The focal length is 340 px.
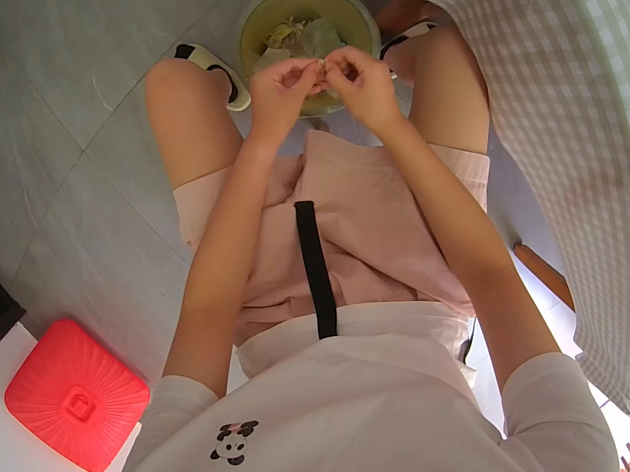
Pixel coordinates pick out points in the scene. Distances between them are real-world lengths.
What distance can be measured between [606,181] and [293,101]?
1.155ft

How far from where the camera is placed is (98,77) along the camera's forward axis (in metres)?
0.744

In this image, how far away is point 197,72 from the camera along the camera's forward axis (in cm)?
40.8

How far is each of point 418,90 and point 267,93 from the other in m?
0.209

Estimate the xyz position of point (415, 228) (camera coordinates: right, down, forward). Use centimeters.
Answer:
(12.0, -0.9, 39.2)

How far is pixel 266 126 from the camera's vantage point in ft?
1.153

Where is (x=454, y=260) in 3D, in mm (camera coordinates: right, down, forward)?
(159, 29, 360)

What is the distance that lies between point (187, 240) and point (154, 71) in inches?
8.97

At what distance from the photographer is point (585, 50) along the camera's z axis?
162 millimetres

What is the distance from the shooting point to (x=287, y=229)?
412mm

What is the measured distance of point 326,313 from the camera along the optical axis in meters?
0.380

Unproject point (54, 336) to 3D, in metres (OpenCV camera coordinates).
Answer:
(-0.974, 0.387, 0.943)

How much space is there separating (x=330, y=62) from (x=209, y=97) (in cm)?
16.2

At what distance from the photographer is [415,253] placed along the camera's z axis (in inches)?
15.43

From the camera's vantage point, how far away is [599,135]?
0.694 ft

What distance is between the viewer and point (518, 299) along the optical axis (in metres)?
0.298

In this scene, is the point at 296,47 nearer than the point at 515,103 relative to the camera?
No

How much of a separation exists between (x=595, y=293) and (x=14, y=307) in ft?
6.335

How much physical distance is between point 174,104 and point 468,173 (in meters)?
0.361
